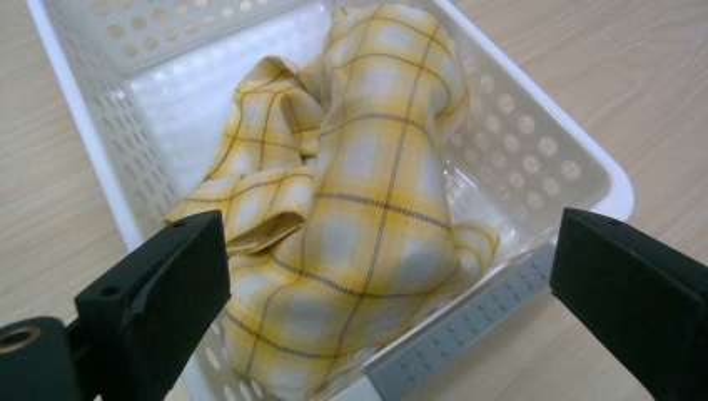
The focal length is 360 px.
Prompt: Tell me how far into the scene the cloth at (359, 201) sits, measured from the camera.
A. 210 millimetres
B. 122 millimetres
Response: B

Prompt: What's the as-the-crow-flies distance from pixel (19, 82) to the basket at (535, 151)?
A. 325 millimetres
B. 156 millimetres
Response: A

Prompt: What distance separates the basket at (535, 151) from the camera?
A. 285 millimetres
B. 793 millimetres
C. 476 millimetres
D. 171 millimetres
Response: D

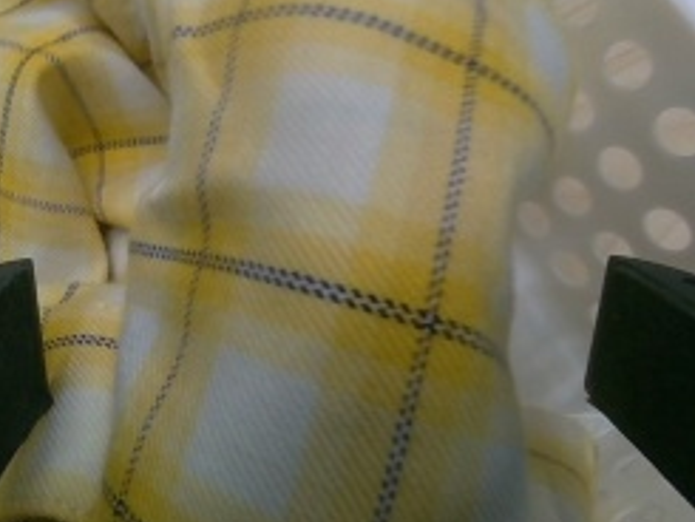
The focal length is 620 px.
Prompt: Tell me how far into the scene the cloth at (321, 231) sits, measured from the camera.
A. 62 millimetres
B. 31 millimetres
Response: A

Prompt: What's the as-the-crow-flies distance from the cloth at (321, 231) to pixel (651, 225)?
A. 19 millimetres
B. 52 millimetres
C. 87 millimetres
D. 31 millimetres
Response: C

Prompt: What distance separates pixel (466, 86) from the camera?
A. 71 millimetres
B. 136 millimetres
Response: A

